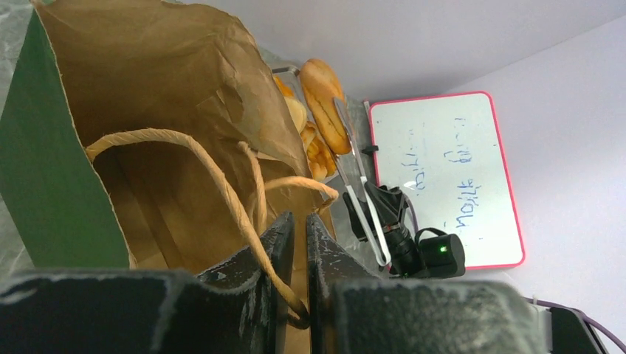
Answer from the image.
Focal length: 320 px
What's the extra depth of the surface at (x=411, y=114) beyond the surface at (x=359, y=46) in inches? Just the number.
5.2
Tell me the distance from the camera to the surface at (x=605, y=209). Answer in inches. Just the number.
24.5
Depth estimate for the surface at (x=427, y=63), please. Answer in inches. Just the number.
28.6
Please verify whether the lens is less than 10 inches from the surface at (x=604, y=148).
no
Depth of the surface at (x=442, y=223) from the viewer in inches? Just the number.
28.0
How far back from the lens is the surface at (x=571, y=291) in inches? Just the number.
25.4
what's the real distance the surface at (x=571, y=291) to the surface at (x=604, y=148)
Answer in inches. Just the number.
11.7
